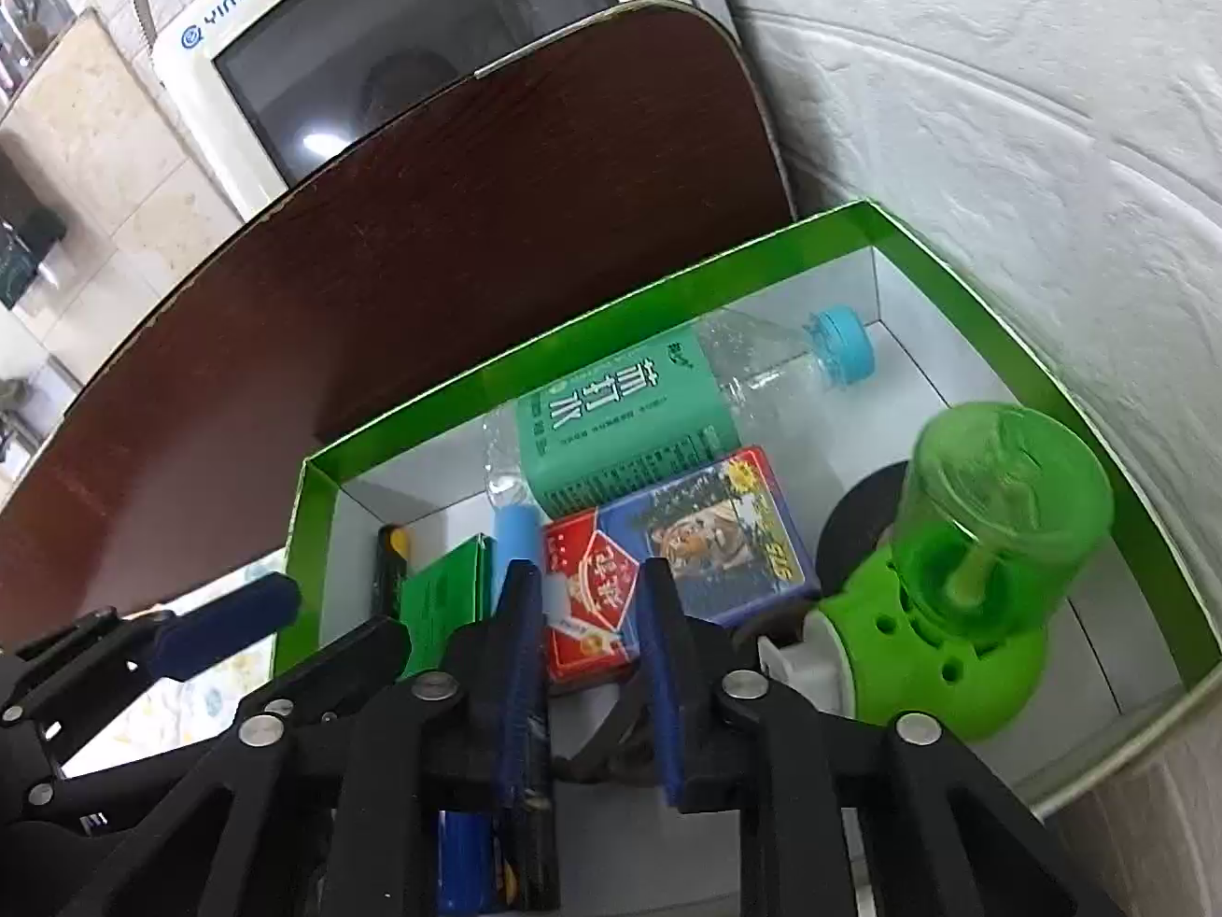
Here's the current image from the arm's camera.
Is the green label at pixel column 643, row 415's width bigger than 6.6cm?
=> No.
